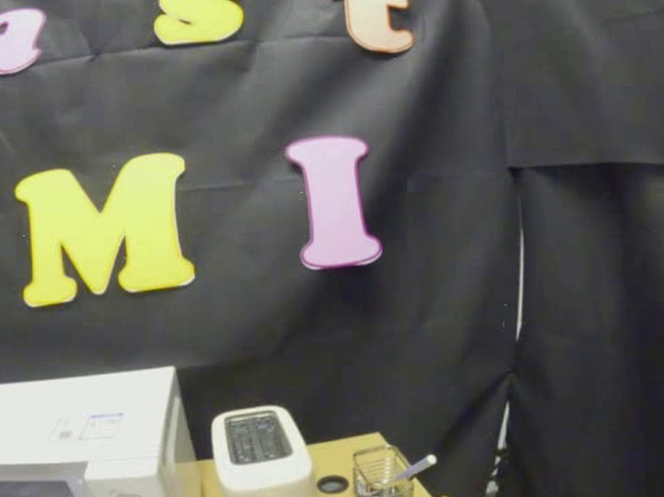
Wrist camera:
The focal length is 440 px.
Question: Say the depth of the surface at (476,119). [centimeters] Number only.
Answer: 95.7

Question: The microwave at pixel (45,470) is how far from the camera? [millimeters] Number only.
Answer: 321

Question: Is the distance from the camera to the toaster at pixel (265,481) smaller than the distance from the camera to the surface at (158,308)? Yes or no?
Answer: Yes

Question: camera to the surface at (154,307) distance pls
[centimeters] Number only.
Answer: 79.9

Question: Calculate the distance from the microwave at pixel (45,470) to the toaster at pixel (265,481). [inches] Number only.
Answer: 10.5

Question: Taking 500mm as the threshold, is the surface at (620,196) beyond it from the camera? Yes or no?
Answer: Yes

